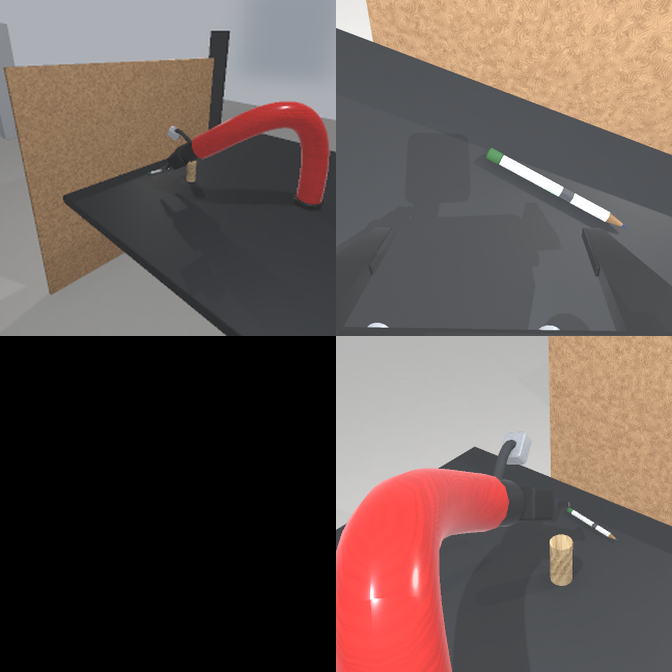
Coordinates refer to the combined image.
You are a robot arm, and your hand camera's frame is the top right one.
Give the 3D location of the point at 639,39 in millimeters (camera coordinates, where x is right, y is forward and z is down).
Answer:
(225, 489, -213)

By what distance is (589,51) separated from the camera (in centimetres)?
52.9

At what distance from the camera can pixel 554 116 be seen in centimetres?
26.0

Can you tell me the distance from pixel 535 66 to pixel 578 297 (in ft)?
1.604

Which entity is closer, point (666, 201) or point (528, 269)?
point (528, 269)

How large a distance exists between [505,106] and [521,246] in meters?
0.121

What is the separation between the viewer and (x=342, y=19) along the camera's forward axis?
122.1cm

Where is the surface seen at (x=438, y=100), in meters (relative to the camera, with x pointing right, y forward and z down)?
(-0.053, 0.239, -0.054)

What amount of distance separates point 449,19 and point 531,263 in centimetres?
50.9

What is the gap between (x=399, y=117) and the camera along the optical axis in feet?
0.729

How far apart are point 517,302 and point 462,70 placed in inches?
21.99

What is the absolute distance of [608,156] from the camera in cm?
25.1

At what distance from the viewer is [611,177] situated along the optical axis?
0.790 feet

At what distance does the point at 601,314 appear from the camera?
18.4 cm

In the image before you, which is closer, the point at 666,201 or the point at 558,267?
the point at 558,267

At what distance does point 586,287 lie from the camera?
0.626 feet
